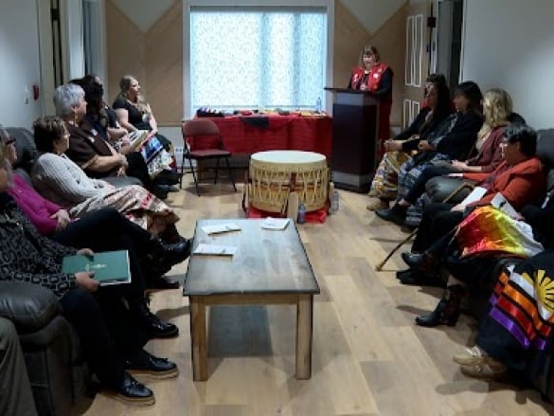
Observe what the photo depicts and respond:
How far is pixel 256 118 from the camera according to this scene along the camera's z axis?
7.73 metres

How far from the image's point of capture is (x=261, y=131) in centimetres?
779

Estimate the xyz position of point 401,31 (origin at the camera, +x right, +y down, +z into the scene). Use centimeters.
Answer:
(151, -215, 838)

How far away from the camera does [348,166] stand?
715cm

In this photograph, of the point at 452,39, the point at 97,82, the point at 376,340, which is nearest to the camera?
the point at 376,340

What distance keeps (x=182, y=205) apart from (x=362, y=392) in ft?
12.6

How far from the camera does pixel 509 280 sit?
3109mm

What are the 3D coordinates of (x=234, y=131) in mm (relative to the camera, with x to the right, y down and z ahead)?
(-483, -869, 7739)

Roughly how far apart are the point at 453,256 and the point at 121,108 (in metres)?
4.05

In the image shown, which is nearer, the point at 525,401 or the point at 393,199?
the point at 525,401

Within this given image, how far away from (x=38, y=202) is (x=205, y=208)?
9.44 ft

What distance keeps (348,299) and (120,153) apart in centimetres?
240

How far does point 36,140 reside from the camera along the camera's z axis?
398cm

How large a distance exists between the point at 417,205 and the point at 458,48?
2369 mm

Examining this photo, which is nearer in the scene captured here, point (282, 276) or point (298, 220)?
point (282, 276)

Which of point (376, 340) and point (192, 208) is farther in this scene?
point (192, 208)

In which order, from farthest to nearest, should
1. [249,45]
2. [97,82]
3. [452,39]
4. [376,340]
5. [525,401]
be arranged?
1. [249,45]
2. [452,39]
3. [97,82]
4. [376,340]
5. [525,401]

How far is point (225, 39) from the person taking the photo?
27.4 feet

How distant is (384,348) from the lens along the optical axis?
11.5 feet

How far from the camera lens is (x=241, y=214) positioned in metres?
6.21

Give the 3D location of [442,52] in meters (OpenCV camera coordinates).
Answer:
(1.74, -1.63, 7.21)

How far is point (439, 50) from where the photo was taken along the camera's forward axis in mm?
7258

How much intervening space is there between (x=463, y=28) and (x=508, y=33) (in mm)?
957
